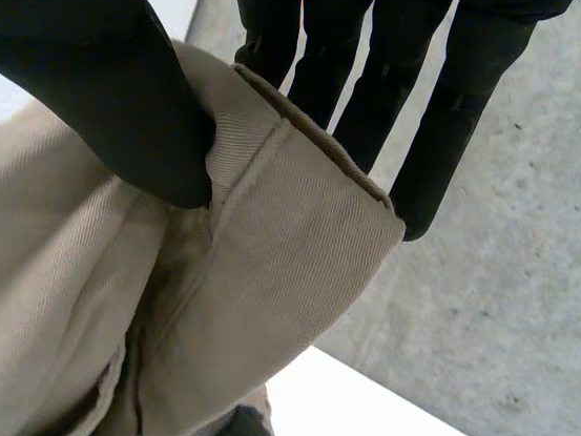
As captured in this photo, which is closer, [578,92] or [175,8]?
[578,92]

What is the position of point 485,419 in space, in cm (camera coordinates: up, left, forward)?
(-28.0, -27.1, 57.3)

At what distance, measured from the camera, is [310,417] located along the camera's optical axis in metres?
0.468

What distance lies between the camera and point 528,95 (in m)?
0.578

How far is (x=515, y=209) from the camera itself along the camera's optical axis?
574 millimetres

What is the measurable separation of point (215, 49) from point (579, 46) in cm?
61.1

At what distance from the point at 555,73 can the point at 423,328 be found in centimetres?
39.5

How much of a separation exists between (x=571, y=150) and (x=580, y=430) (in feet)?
1.173

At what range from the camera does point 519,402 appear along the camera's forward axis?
0.557 metres

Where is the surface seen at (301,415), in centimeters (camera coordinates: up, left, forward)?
(-22.5, -1.2, 46.5)

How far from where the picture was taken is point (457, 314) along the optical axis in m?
0.598

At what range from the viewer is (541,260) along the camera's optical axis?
1.828 feet

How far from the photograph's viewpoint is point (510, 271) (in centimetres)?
57.2

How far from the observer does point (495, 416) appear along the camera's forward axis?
0.568 m

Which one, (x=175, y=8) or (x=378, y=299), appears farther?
(x=175, y=8)

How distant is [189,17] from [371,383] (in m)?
0.781

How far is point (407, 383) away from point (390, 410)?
0.230ft

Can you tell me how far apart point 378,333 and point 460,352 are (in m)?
0.119

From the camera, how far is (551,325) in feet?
1.794

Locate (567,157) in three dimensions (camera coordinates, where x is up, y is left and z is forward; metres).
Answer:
(0.080, -0.364, 0.553)

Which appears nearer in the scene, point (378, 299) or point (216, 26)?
point (378, 299)
